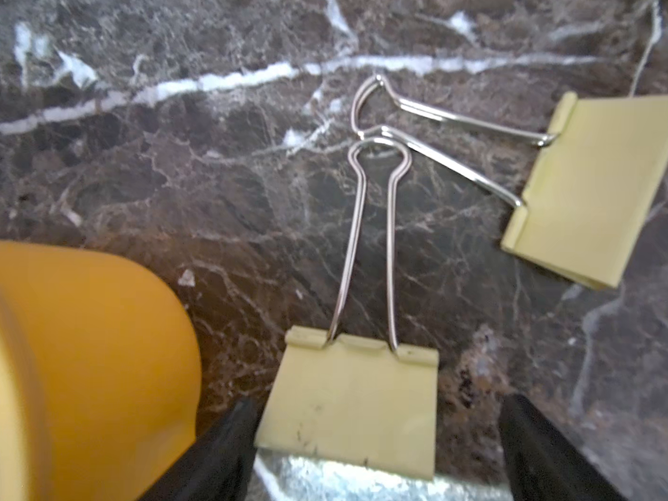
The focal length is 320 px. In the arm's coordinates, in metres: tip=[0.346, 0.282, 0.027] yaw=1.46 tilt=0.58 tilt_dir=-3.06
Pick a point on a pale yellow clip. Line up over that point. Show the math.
Pale yellow clip: pixel (352, 392)
Spot straight below the gripper: (377, 416)
Error right in the picture ≈ -0.008 m
Error up in the picture ≈ 0.006 m
Picture right, in the arm's axes = (cos(yaw), sin(yaw)) = (cos(1.46), sin(1.46)) = (0.111, 0.994)
Picture up, in the arm's axes = (-sin(yaw), cos(yaw)) = (-0.994, 0.111)
Move = error right * picture right + error up * picture up = -0.008 * (0.111, 0.994) + 0.006 * (-0.994, 0.111) = (-0.007, -0.007) m
Goal = tip + move = (0.346, 0.282) + (-0.007, -0.007) = (0.339, 0.275) m
Distance to move = sqrt((-0.007)^2 + (-0.007)^2) = 0.010 m
Lined up before moving (within 0.02 m)? 0.010 < 0.02, so yes
